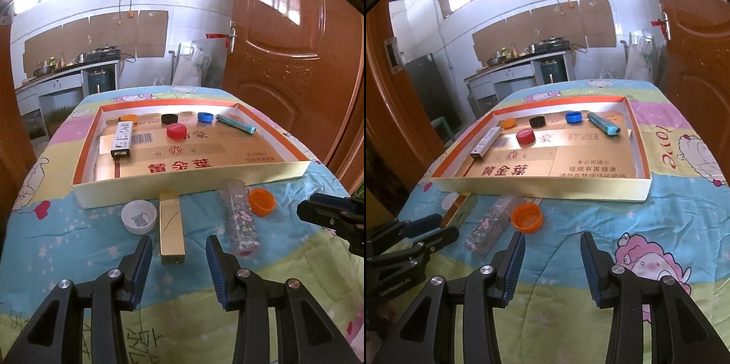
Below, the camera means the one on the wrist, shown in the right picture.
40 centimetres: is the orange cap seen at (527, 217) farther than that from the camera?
No.
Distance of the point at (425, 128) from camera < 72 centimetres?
Yes.
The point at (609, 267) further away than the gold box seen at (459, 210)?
No.
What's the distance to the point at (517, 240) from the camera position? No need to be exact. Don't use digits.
Eleven centimetres.
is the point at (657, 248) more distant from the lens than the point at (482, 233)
No.
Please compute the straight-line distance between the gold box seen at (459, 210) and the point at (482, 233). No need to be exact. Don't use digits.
Six centimetres.
